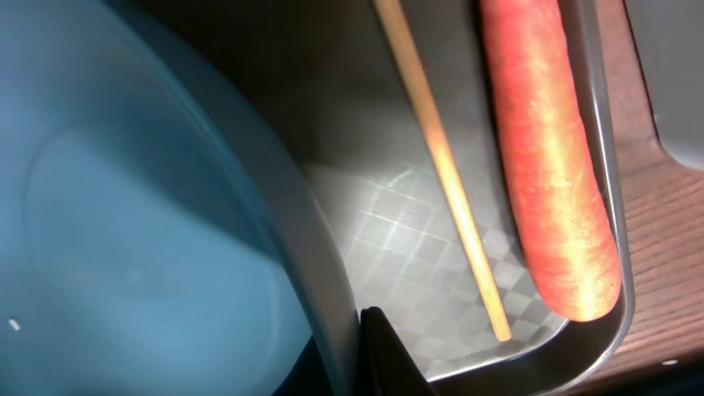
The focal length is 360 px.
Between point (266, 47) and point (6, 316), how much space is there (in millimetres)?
154

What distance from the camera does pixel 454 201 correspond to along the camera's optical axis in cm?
14.3

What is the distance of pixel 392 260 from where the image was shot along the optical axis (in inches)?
6.07

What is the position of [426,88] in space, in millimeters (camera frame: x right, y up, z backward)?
(25, 39, -125)

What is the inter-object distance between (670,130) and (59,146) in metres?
0.22

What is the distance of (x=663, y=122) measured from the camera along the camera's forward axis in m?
0.13

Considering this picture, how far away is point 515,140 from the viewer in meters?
0.12

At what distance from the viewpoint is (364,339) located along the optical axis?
77 mm

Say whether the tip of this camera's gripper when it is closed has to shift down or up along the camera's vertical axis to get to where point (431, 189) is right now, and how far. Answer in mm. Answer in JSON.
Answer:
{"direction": "up", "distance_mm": 37}

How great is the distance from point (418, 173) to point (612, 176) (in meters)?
0.07

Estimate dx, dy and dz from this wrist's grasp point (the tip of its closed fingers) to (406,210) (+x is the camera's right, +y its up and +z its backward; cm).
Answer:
(2.2, 2.9, -5.0)

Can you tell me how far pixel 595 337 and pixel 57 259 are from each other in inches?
8.97

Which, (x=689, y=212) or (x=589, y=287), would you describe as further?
(x=689, y=212)

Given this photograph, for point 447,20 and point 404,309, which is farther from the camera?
point 404,309

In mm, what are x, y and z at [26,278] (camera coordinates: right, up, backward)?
(-133, -33, -144)

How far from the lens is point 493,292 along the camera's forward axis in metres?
0.16

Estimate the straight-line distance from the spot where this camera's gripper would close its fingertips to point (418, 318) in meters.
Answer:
0.08

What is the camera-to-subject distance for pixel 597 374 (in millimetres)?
184

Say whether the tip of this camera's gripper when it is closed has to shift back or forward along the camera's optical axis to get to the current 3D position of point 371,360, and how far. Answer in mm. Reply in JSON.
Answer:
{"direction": "back", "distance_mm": 29}

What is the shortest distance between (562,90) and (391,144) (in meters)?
0.06

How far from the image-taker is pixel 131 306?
13.9 cm

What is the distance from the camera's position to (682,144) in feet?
0.43

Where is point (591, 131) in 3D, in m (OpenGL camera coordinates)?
(0.082, 0.023, -0.123)

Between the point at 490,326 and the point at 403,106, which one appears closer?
the point at 403,106

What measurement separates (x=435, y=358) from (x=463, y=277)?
4.9 centimetres
